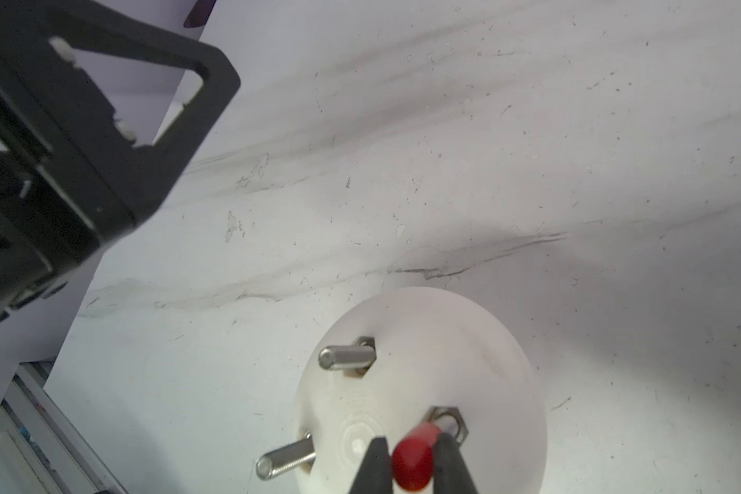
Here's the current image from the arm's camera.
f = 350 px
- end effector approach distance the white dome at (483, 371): 3.8 cm
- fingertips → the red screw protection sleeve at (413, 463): 1.0 cm
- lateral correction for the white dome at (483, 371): right
